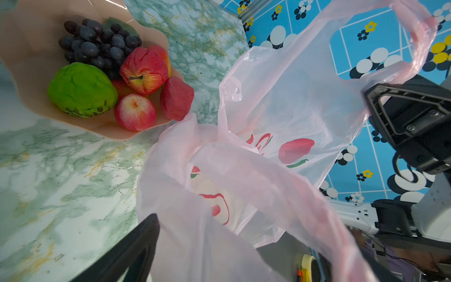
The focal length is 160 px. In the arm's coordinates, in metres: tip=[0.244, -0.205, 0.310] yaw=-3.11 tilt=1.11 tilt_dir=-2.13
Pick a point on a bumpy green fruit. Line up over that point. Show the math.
Bumpy green fruit: at (82, 91)
Spot straight below the gripper: (108, 206)
Gap right in the picture ~ -0.081 m
Gap up in the picture ~ 0.137 m
Picture right, in the arm's axes = (cos(yaw), sin(yaw)) = (cos(-3.11), sin(-3.11)) = (-1.000, -0.032)
Picture up, in the arm's axes = (-sin(yaw), cos(yaw)) = (0.032, -1.000)
Move = gap right * picture right + gap up * picture up = -0.081 * (-1.000, -0.032) + 0.137 * (0.032, -1.000) = (0.085, -0.134) m
Target = tip + move = (0.244, -0.205) + (0.085, -0.134) = (0.329, -0.339) m
Distance to move = sqrt(0.085**2 + (-0.134)**2) = 0.159 m
Already lined up (within 0.02 m)? 0.159 >= 0.02, so no
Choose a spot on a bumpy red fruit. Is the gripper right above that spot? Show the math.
Bumpy red fruit: at (177, 93)
Spot straight below the gripper: (108, 206)
Gap right in the picture ~ 0.042 m
Gap up in the picture ~ 0.187 m
Picture right, in the arm's axes = (cos(yaw), sin(yaw)) = (cos(-3.11), sin(-3.11)) = (-1.000, -0.032)
Picture up, in the arm's axes = (-sin(yaw), cos(yaw)) = (0.032, -1.000)
Move = gap right * picture right + gap up * picture up = 0.042 * (-1.000, -0.032) + 0.187 * (0.032, -1.000) = (-0.036, -0.188) m
Target = tip + move = (0.244, -0.205) + (-0.036, -0.188) = (0.208, -0.393) m
Distance to move = sqrt((-0.036)**2 + (-0.188)**2) = 0.191 m
Lined up (within 0.02 m)? 0.191 >= 0.02, so no
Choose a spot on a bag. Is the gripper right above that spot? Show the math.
Bag: at (306, 121)
Spot straight below the gripper: (108, 206)
Gap right in the picture ~ 0.124 m
Gap up in the picture ~ 0.097 m
Picture right, in the arm's axes = (cos(yaw), sin(yaw)) = (cos(-3.11), sin(-3.11)) = (-1.000, -0.032)
Picture up, in the arm's axes = (-sin(yaw), cos(yaw)) = (0.032, -1.000)
Move = gap right * picture right + gap up * picture up = 0.124 * (-1.000, -0.032) + 0.097 * (0.032, -1.000) = (-0.121, -0.101) m
Target = tip + move = (0.244, -0.205) + (-0.121, -0.101) = (0.123, -0.306) m
Distance to move = sqrt((-0.121)**2 + (-0.101)**2) = 0.158 m
Lined up (within 0.02 m)? 0.158 >= 0.02, so no
